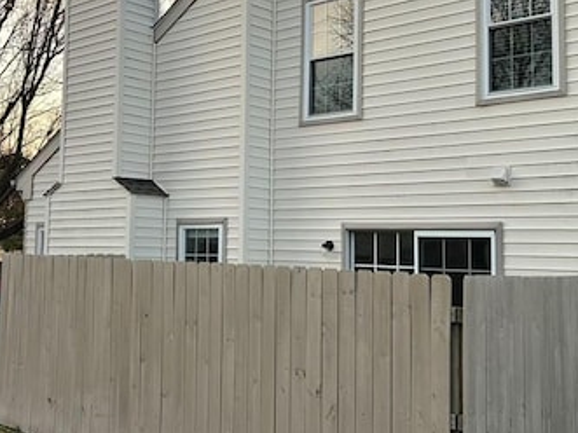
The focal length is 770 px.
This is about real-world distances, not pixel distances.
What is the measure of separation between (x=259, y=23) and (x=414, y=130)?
8.50ft

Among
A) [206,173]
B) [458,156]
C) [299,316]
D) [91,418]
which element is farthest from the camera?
[206,173]

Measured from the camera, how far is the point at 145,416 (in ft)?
20.8

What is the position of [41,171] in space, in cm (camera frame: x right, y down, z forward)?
(-410, -73, 1240)

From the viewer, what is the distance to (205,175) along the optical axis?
9.95 m

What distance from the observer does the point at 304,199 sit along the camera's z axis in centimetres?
948

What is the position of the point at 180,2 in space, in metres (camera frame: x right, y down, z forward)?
(-1.47, -2.92, 10.28)

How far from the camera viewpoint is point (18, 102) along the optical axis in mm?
15599

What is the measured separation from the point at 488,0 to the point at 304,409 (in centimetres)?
496

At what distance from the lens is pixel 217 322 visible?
5914mm

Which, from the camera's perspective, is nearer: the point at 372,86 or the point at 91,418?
the point at 91,418

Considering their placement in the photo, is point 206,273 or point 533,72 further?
point 533,72

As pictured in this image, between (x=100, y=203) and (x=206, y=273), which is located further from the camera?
(x=100, y=203)

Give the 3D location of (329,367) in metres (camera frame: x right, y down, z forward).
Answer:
(0.25, 0.98, 5.19)

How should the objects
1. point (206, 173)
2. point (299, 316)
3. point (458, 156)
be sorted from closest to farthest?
1. point (299, 316)
2. point (458, 156)
3. point (206, 173)

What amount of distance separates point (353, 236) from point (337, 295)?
4.05 meters

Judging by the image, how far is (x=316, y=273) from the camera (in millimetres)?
5315

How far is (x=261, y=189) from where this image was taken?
31.7 ft

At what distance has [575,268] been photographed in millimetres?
7487

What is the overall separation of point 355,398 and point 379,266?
391 cm

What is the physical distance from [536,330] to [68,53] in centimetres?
785

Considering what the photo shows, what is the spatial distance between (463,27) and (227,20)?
3103 millimetres

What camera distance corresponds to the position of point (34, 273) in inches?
302
